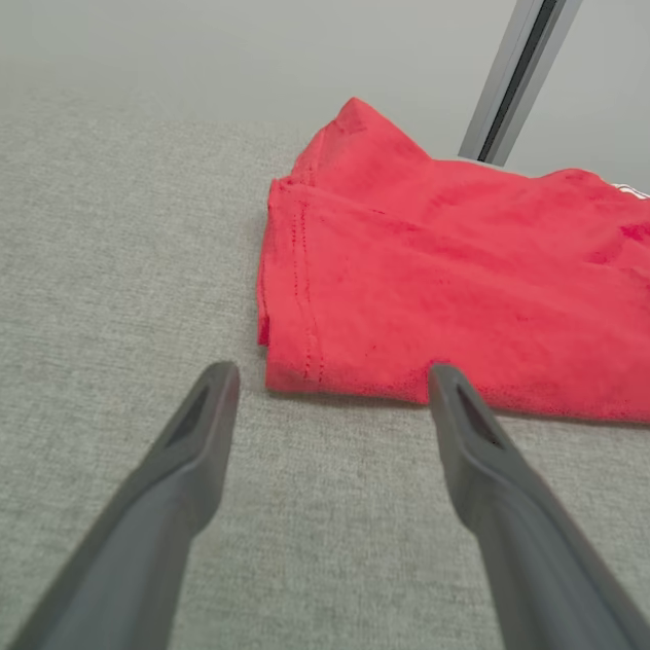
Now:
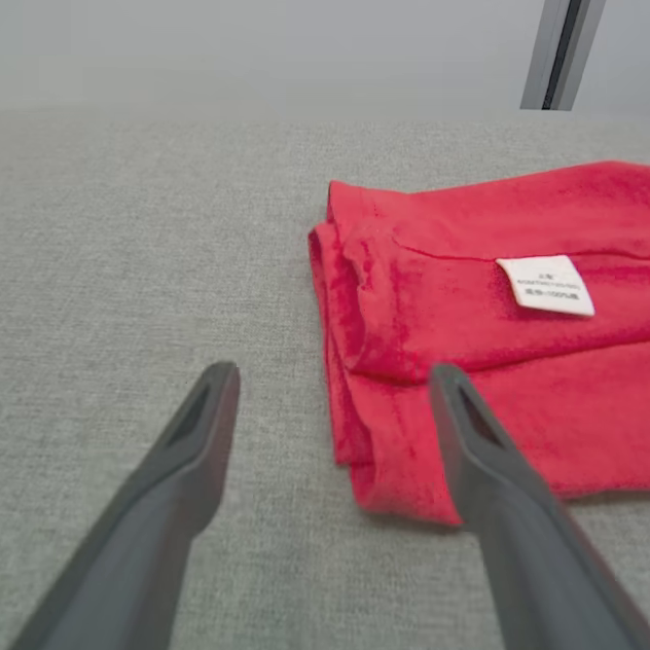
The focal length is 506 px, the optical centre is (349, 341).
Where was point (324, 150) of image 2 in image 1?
[258, 164]
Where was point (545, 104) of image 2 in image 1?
[481, 156]
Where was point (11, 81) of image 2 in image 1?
out of view
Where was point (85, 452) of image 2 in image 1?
out of view
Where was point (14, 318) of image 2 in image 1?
out of view
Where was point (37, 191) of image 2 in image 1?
out of view
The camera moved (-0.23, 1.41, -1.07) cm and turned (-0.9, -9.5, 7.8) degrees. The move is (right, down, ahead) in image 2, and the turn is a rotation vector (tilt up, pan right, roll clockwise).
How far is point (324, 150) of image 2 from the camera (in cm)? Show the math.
Same point in image 1: (258, 164)
Lens distortion: small
Without the rotation = (258, 164) rotated by (0.9, 9.5, -7.8) degrees = (319, 167)
Disparity in y = 167 − 150 = 17 px
Pixels from centre = 167 − 341 = -174 px
Depth = (focal length × move down − pixels from centre × move ahead) ÷ disparity = (506 × 1.41 − (-174) × (-1.07)) ÷ 17 = (713.46 − 186.18) ÷ 17 = 527.28 ÷ 17 = 31.0 cm
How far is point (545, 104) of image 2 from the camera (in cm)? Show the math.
Same point in image 1: (481, 156)
Lens distortion: small
Without the rotation = (481, 156) rotated by (0.9, 9.5, -7.8) degrees = (547, 113)
Disparity in y = 113 − 104 = 9 px, too small to triangulate
Depth by eye ≈ 68.1 cm
